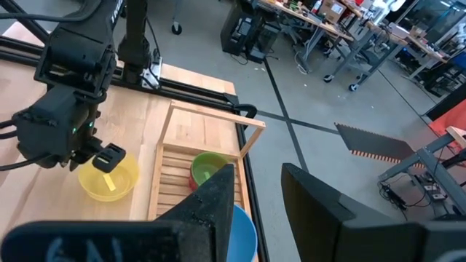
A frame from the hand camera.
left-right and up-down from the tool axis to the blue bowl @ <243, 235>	Right 1 centimetre, then down 29 centimetres.
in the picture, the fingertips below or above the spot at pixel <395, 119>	Below.
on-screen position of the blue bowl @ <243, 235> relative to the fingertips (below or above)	Below.
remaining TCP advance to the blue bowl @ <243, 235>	26 centimetres.
